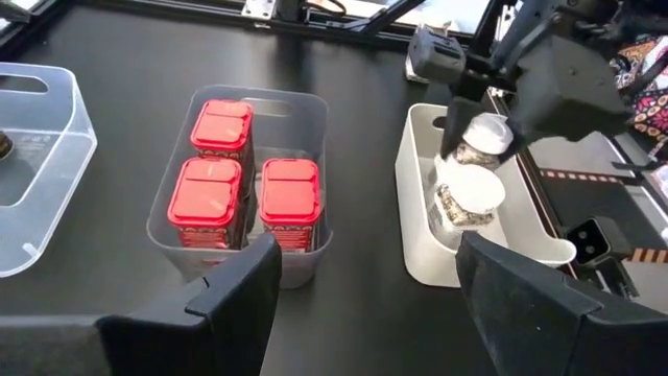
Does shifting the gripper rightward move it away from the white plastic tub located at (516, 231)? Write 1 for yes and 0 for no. 0
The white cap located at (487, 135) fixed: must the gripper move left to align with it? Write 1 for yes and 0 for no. 0
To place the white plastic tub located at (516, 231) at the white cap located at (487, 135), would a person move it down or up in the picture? up
